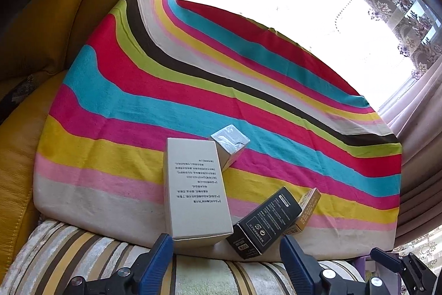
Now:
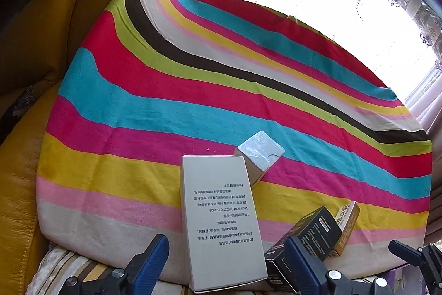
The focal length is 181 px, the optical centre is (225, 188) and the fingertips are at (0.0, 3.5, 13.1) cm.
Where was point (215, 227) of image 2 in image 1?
[191, 189]
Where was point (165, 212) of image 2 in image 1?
[149, 187]
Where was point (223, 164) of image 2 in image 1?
[199, 145]
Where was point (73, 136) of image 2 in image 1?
[72, 122]
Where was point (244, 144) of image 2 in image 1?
[216, 134]
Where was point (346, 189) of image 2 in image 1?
[310, 181]
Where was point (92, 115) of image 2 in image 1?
[88, 106]
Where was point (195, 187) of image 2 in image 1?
[176, 160]
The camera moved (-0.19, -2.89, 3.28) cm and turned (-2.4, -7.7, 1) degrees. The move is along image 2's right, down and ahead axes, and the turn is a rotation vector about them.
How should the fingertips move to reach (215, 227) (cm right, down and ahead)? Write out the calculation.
Same point in image 1: (191, 189)
Lens distortion: small
Without the rotation = (191, 189) rotated by (2.4, 7.7, -1) degrees = (216, 182)
Shift in y = 182 - 227 = -45 px
Pixels from centre = 182 - 188 = -6 px
Depth = (focal length * move down - pixels from centre * move ahead) / shift = (181 * (-2.89) - (-6) * 3.28) / (-45) = (-523.09 - (-19.68)) / (-45) = -503.41 / (-45) = 11.2 cm
Right of the camera = (x - centre x) * depth / focal length = (215 - 225) * 11.2 / 181 = -0.6 cm
Down from the camera = (y - centre y) * depth / focal length = (227 - 188) * 11.2 / 181 = 2.4 cm
From the fingertips = (right, down, depth) - fingertips = (-0.6, 2.4, 11.2) - (0.0, 3.5, 13.1) = (-0.6, -1.1, -1.9) cm
If I closed now, would that point be between the fingertips? maybe
